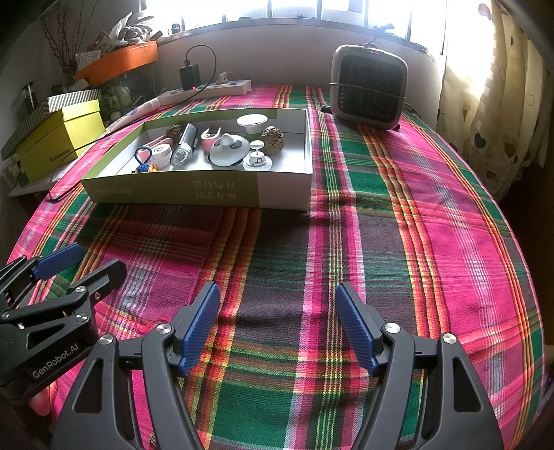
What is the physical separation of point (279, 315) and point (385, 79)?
0.330 meters

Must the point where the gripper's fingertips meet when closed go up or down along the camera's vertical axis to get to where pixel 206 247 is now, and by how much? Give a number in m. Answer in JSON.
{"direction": "up", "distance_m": 0.026}

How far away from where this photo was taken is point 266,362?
9.7cm

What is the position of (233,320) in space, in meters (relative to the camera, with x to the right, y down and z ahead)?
(-0.024, 0.051, 0.113)

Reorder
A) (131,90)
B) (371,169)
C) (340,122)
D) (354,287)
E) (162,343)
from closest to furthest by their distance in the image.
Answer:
(162,343), (354,287), (371,169), (340,122), (131,90)

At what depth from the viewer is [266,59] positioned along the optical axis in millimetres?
466

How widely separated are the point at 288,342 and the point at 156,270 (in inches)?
3.99

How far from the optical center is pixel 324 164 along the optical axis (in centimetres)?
21.1

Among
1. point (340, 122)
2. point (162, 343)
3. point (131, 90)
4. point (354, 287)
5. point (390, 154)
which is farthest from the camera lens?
point (131, 90)

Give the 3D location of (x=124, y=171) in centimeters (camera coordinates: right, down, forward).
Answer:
(-19.4, -7.8, 21.6)

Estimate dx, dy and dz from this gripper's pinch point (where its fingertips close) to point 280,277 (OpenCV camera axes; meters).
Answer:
(0.002, -0.008, 0.002)

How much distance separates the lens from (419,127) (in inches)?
13.12

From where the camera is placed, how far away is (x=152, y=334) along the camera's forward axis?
0.216ft

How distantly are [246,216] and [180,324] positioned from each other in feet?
0.340

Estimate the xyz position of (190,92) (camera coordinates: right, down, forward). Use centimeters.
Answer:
(-20.8, -34.1, 41.0)

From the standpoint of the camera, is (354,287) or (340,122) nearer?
(354,287)

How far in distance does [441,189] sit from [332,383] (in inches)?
9.26

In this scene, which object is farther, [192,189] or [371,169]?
[371,169]

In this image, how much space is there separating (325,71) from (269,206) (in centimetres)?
56.1

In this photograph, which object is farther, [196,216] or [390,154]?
[390,154]

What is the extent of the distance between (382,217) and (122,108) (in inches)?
27.47

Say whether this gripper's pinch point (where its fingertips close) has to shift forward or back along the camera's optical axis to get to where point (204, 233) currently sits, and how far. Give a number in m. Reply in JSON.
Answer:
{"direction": "forward", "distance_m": 0.025}

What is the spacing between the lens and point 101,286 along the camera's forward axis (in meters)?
0.093

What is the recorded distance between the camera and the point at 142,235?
153 millimetres

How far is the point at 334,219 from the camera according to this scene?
0.527ft

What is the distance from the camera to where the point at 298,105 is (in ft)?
1.159

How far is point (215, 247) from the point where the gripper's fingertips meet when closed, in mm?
53
